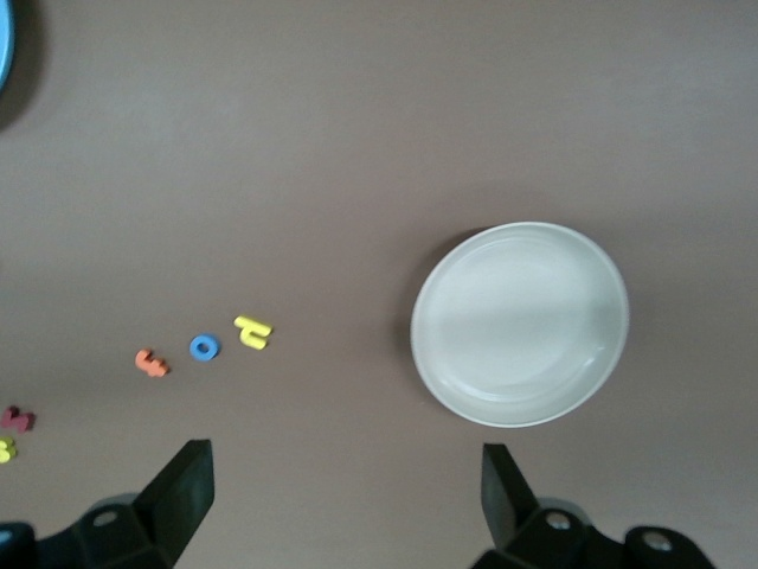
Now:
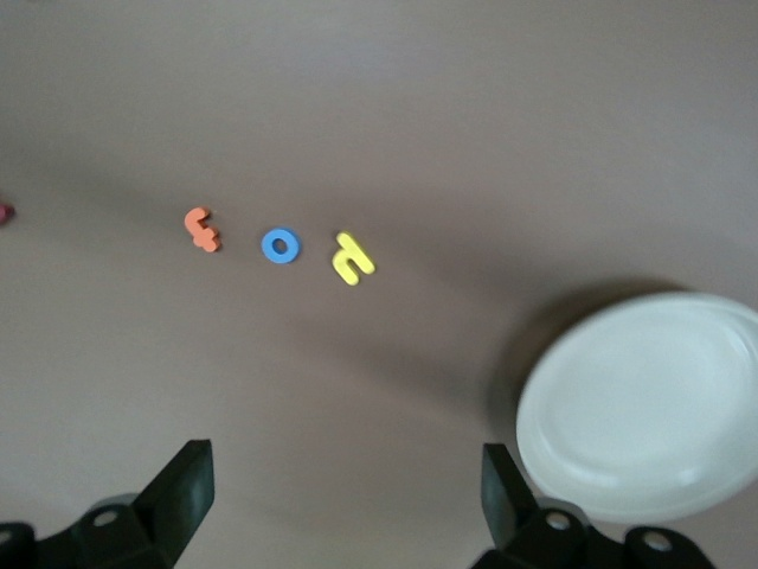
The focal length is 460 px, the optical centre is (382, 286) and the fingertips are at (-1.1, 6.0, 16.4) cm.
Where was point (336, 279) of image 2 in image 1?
[251, 350]
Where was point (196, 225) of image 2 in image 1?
[145, 363]
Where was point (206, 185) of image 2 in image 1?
[139, 333]
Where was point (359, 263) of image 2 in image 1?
[259, 331]
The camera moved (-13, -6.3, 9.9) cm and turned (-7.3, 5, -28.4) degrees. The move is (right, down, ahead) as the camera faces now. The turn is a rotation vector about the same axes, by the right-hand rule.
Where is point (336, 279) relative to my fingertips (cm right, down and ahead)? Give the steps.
Match in image 1: (251, 350)
Lens distortion: small
With the camera's turn undone = (251, 350) rotated by (7.3, -5, 28.4) degrees = (207, 213)
Parallax in x = 207 - 336 = -129 px
Pixels from centre = 207 - 382 = -175 px
Depth = (focal length · move right - pixels from centre · move ahead) / parallax = (460 · (-13) - (-175) · 9.9) / (-129) = (-5980 - (-1732.5)) / (-129) = -4247.5 / (-129) = 32.9 cm
Right of the camera = (x - centre x) · depth / focal length = (336 - 382) · 32.9 / 460 = -3.3 cm
Down from the camera = (y - centre y) · depth / focal length = (279 - 286) · 32.9 / 460 = -0.5 cm
From the fingertips = (right, down, depth) - fingertips = (-3.3, -0.5, 32.9) - (-1.1, 6.0, 16.4) = (-2.2, -6.5, 16.5) cm
Between the fingers? no
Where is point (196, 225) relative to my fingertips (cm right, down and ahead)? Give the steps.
Match in image 1: (145, 363)
Lens distortion: small
With the camera's turn undone = (145, 363) rotated by (7.3, -5, 28.4) degrees = (98, 170)
Parallax in x = 98 - 196 = -98 px
Pixels from centre = 98 - 382 = -284 px
Depth = (focal length · move right - pixels from centre · move ahead) / parallax = (460 · (-13) - (-284) · 9.9) / (-98) = (-5980 - (-2811.6)) / (-98) = -3168.4 / (-98) = 32.3 cm
Right of the camera = (x - centre x) · depth / focal length = (196 - 382) · 32.3 / 460 = -13.1 cm
Down from the camera = (y - centre y) · depth / focal length = (225 - 286) · 32.3 / 460 = -4.3 cm
From the fingertips = (right, down, depth) - fingertips = (-13.1, -4.3, 32.3) - (-1.1, 6.0, 16.4) = (-12.0, -10.3, 15.9) cm
Between the fingers? no
